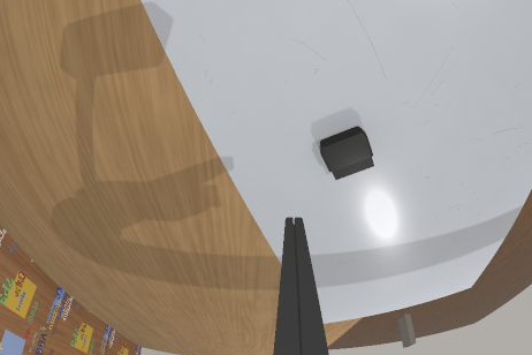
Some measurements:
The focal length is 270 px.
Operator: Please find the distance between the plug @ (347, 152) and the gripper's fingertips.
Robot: Something like 7.5 centimetres.
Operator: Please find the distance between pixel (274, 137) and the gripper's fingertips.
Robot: Something like 7.5 centimetres.
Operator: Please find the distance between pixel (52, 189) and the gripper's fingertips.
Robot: Something like 27.8 centimetres.
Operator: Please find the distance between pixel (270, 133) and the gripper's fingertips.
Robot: Something like 7.5 centimetres.
